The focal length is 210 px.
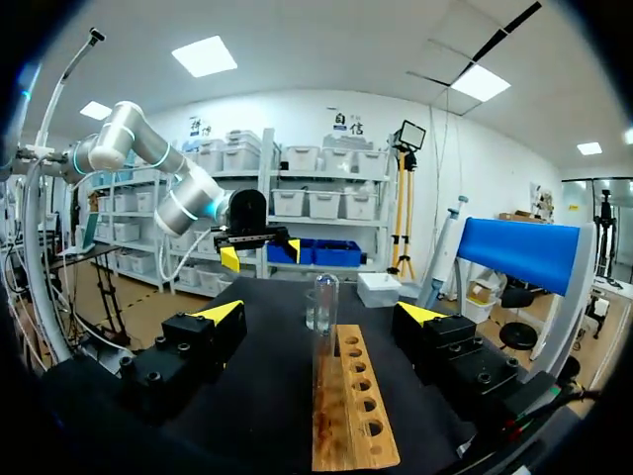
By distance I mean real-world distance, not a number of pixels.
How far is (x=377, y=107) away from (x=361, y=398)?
9.311ft

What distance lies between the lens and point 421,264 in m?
2.436

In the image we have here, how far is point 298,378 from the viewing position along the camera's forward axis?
0.896 feet

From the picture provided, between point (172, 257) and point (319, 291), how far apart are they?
8.576ft

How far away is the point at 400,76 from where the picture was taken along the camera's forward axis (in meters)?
1.777

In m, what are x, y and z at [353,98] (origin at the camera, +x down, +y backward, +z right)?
(-1.702, -2.266, 0.419)

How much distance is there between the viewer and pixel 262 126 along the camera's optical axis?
2.303m

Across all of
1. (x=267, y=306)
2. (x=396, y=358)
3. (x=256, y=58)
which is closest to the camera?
(x=396, y=358)

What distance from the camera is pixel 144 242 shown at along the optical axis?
209.6 centimetres

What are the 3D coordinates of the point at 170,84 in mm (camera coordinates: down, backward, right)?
(-1922, -1667, -1969)

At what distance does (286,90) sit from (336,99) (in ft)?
2.214

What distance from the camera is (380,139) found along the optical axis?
2.312 meters

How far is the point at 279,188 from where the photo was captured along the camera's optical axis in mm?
2265

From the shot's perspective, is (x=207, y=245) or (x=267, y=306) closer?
(x=267, y=306)

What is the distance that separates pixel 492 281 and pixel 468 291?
2.320 ft

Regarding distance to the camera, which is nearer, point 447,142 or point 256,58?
point 256,58

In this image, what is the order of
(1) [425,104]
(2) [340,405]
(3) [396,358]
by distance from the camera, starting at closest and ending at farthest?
(2) [340,405] → (3) [396,358] → (1) [425,104]

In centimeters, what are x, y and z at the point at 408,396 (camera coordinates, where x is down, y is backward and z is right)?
(24.8, -21.9, 13.2)

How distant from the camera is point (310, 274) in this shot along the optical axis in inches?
87.34

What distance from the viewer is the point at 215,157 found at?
182.2cm

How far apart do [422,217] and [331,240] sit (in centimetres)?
118.1

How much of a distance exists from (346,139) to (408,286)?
6.940 ft

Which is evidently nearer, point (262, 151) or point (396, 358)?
point (396, 358)
